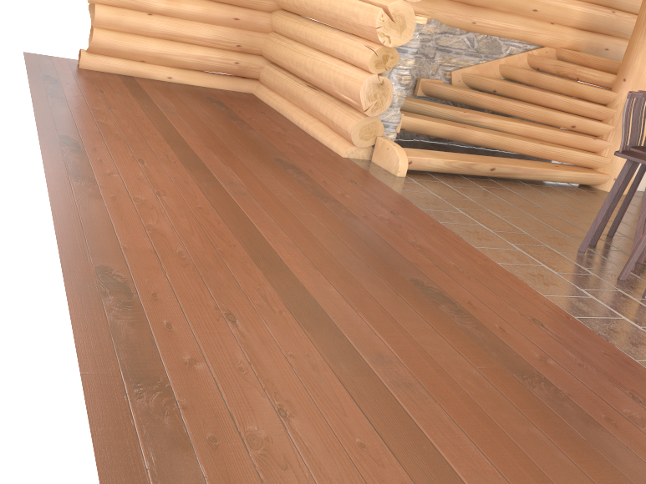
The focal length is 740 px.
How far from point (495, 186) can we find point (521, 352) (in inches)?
159

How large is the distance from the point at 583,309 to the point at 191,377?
9.45ft

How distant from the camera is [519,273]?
209 inches

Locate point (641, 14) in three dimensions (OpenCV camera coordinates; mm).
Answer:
(3590, -2572, 8455)

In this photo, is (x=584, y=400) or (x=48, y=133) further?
(x=48, y=133)

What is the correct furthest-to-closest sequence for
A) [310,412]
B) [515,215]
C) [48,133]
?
[515,215] → [48,133] → [310,412]

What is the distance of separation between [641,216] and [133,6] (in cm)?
646

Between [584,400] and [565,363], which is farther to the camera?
[565,363]

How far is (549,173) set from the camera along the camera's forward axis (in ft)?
27.3

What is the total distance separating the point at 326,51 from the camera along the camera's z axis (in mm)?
8282

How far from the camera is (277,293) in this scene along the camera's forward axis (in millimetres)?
4068

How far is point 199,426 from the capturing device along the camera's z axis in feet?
9.13

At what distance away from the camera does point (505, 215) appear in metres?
6.76

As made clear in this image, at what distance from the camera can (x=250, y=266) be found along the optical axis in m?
4.34

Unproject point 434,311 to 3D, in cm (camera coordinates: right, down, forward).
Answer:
(64, 40, 431)

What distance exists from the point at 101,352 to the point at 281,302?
3.70 ft

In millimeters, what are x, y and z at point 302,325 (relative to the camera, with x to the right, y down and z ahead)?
(-107, 425, 3762)

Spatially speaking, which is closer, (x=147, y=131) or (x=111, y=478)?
(x=111, y=478)

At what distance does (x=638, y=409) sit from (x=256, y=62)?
295 inches

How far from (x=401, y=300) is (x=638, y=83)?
565 cm

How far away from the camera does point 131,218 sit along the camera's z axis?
466 centimetres

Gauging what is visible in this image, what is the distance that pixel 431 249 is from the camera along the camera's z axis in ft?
17.7

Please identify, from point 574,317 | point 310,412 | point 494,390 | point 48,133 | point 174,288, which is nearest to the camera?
point 310,412
